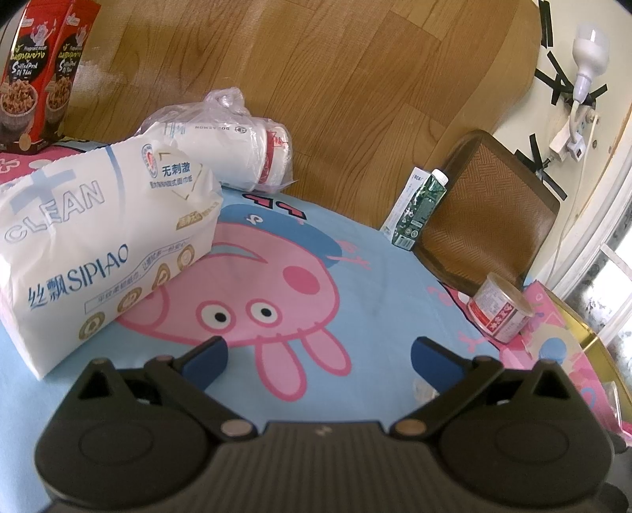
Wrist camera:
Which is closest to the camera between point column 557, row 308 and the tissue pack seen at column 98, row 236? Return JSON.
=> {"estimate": "tissue pack seen at column 98, row 236"}
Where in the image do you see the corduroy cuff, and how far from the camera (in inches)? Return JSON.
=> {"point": null, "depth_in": null}
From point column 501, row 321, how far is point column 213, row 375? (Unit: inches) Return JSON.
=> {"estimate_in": 12.5}
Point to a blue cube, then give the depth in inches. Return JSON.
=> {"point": null, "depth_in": null}
